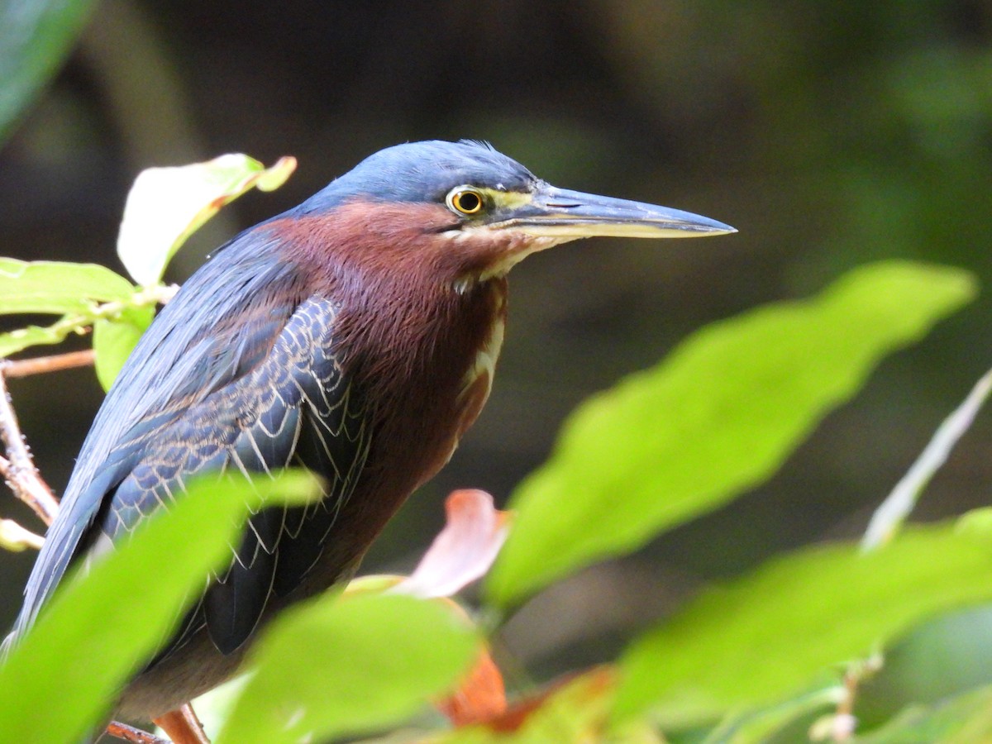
Can I get the width of the green heron at (317,379)? -> 9.2cm
Distance of the green heron at (317,379) relative to the pale yellow-green leaf at (184,205)? -> 7.2cm
